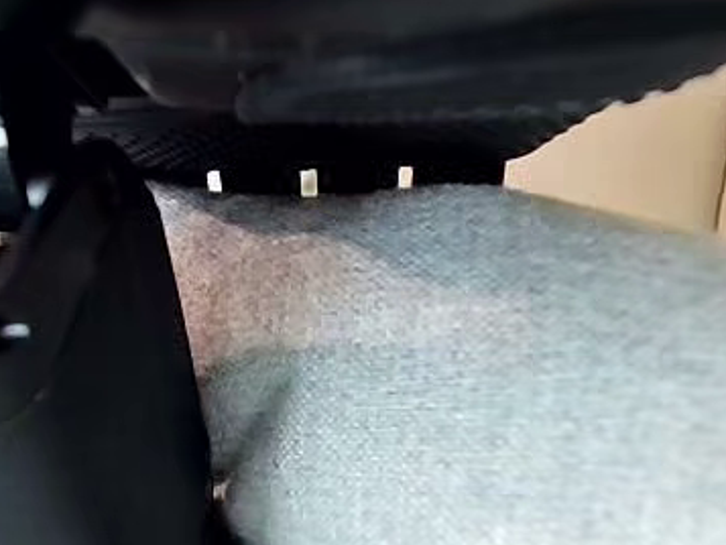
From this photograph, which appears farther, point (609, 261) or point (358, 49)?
point (609, 261)

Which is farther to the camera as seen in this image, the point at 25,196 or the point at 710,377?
the point at 710,377

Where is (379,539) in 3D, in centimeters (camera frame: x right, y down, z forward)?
(0.2, 3.5, 7.9)

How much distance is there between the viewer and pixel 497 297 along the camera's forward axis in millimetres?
81

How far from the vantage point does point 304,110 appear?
5.8 centimetres

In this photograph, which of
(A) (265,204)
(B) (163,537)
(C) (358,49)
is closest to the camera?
(C) (358,49)

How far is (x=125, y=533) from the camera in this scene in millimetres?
66

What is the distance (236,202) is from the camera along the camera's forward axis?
0.313 ft

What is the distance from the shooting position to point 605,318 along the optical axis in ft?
0.258

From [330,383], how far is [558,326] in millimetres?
29

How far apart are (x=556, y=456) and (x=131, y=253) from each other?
0.181 feet

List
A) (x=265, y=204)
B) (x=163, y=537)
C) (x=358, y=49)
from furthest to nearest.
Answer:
1. (x=265, y=204)
2. (x=163, y=537)
3. (x=358, y=49)

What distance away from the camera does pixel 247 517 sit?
8.3 cm

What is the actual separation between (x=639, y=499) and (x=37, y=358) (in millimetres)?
66

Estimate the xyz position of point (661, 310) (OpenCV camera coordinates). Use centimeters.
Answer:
(3.4, 0.5, 7.7)

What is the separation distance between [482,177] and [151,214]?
4.8cm

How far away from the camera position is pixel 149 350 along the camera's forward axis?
0.219ft

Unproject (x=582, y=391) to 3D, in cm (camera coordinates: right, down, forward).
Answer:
(2.6, 1.5, 7.7)

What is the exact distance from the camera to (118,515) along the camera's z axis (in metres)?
0.064

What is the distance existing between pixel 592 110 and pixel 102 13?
0.052 metres

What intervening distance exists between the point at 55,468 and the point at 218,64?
4.1 centimetres

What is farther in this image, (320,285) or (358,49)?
(320,285)

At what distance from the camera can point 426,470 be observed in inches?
3.08
